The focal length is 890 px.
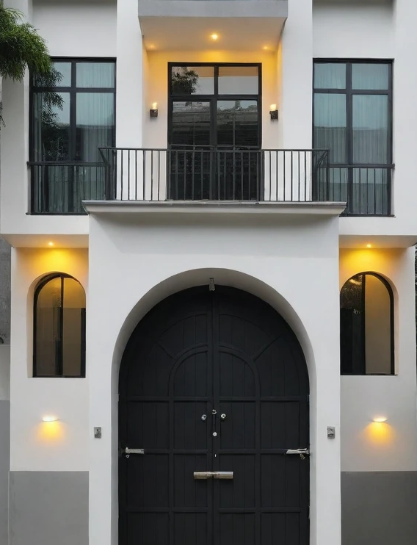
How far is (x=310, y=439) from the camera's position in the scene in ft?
36.8

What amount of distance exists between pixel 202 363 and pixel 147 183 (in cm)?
249

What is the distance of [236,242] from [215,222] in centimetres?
34

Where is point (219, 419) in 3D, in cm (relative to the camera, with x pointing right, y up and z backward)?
(13, -182, -1142)

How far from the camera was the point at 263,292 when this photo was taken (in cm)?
1107

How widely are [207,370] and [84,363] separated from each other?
1861mm

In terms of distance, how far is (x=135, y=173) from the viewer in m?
11.9

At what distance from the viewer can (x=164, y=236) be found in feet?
34.8

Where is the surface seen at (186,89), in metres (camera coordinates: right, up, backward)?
(-0.32, 2.59, -12.39)

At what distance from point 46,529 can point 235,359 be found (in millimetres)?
3292

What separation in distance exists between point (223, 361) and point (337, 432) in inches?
69.4

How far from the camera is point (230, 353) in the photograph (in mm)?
11493

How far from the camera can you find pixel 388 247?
12.2 meters

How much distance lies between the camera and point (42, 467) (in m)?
12.0

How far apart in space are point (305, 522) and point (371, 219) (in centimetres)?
389

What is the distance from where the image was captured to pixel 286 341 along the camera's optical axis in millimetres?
11495

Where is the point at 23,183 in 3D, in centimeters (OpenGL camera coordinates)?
(-245, 118, -1169)

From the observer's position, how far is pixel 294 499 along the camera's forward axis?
11.4m
